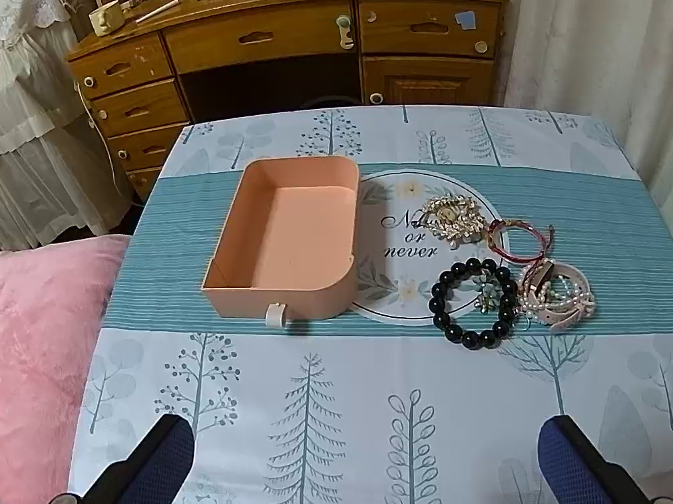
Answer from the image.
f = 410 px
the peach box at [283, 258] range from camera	41.1 cm
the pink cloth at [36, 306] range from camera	56.7 cm
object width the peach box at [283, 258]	13.6 cm
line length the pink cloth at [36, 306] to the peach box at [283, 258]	53.2 cm
